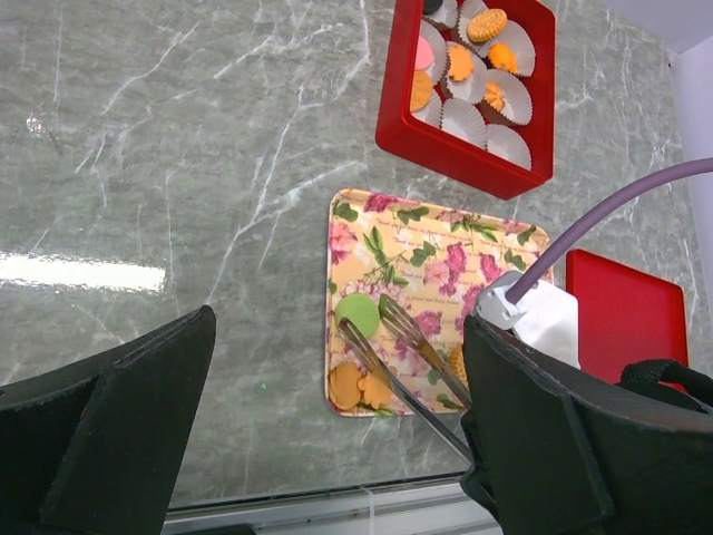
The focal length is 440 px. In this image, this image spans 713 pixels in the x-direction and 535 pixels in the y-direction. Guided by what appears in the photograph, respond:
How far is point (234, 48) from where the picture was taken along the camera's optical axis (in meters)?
0.42

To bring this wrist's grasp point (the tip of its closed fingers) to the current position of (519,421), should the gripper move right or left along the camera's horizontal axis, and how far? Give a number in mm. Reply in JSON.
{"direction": "right", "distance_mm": 43}

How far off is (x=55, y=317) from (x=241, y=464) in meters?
0.18

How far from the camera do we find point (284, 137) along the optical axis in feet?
1.39

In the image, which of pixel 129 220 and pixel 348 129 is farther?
pixel 348 129

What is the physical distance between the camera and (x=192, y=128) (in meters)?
0.39

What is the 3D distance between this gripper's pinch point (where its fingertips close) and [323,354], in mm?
258

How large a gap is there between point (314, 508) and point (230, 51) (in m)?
0.42

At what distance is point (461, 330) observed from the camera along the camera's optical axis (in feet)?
1.53

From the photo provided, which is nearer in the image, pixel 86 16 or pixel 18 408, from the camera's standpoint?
pixel 18 408

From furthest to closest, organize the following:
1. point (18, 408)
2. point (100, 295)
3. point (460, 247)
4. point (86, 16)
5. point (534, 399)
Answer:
point (460, 247)
point (86, 16)
point (100, 295)
point (534, 399)
point (18, 408)

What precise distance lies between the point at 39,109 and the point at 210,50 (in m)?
0.15

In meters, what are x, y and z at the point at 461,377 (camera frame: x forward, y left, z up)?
(0.444, -0.109, -0.109)

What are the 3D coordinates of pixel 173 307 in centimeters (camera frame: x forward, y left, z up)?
(35.2, 14.7, -3.0)

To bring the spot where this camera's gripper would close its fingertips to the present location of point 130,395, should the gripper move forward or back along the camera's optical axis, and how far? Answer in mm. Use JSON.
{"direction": "back", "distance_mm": 55}

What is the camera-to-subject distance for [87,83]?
0.35m

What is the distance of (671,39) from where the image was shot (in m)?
0.81

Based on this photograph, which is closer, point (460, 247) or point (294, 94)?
point (294, 94)

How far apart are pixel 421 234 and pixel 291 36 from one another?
24.7 cm

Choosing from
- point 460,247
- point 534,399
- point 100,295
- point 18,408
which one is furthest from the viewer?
point 460,247

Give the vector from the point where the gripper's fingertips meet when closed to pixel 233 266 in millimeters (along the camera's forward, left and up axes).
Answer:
(229, 100, 21)

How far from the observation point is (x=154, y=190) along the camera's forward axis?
36.2 cm

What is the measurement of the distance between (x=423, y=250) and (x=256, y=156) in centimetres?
19.5

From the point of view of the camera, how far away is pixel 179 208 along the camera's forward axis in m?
0.37

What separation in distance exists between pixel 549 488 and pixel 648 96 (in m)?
0.89

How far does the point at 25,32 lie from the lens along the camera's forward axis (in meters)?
0.34

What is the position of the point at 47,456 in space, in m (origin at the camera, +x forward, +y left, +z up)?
(0.069, 0.049, -0.030)
